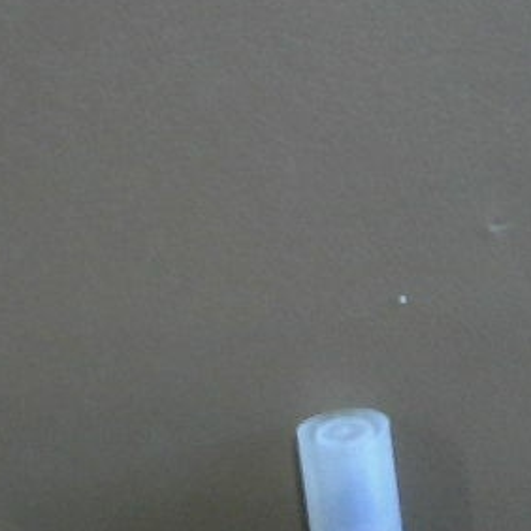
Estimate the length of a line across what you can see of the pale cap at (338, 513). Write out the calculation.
True size ~ 1.6 cm
Endpoints: (305, 517), (399, 506)
Apparent size = sqrt((399 - 305)**2 + (517 - 506)**2) = 95 px
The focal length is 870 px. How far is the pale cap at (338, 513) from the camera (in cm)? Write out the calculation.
Depth = focal length * true size / apparent size = 870 * 1.6 / 95 = 14.7 cm
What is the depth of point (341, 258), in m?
0.15
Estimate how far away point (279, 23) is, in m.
0.15
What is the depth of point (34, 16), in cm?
14.8
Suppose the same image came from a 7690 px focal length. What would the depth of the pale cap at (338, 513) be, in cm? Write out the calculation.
Depth = focal length * true size / apparent size = 7690 * 1.6 / 95 = 129.5 cm
